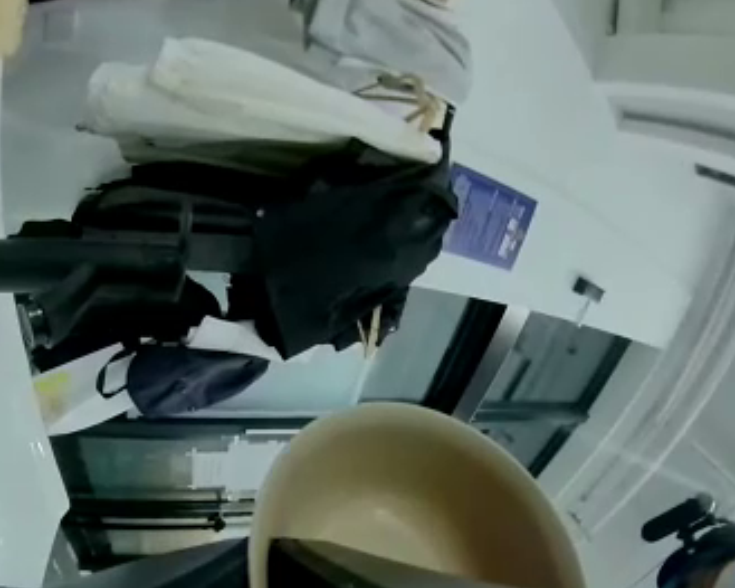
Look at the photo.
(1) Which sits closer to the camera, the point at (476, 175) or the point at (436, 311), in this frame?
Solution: The point at (476, 175).
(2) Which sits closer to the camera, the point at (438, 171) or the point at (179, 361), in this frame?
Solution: The point at (179, 361).
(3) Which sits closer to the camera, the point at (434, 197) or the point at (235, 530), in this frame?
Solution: The point at (434, 197).
